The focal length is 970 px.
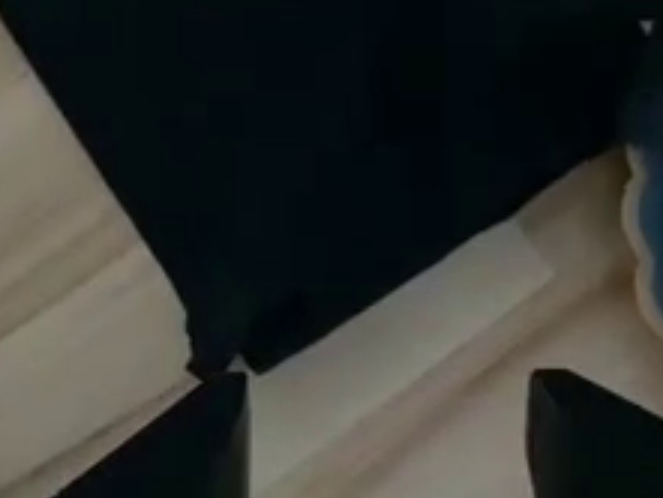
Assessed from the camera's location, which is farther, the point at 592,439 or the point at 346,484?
the point at 346,484

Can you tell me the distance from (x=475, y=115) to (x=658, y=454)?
0.329 m

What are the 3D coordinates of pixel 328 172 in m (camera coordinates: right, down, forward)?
(-0.001, -0.031, 0.399)

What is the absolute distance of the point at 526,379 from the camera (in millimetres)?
399

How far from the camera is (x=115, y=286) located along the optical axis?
0.396 meters

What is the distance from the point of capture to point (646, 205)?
38.8 centimetres

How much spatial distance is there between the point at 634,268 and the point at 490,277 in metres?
0.060

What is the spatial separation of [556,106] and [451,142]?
4.6cm

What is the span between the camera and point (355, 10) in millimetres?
402

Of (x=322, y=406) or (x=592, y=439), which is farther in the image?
(x=322, y=406)

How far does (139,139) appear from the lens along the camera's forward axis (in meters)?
0.397

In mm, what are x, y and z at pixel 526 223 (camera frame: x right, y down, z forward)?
(80, -10, 403)

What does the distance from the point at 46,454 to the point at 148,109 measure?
0.147 meters

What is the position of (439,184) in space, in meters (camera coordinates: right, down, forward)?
(0.044, -0.026, 0.401)

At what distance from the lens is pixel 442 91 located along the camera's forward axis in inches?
15.86

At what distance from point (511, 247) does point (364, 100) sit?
0.086 metres

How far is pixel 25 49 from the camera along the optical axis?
39.9cm

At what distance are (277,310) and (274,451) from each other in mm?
57

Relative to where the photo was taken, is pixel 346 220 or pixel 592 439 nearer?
pixel 592 439

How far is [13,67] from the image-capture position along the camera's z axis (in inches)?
15.76

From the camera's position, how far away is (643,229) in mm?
387
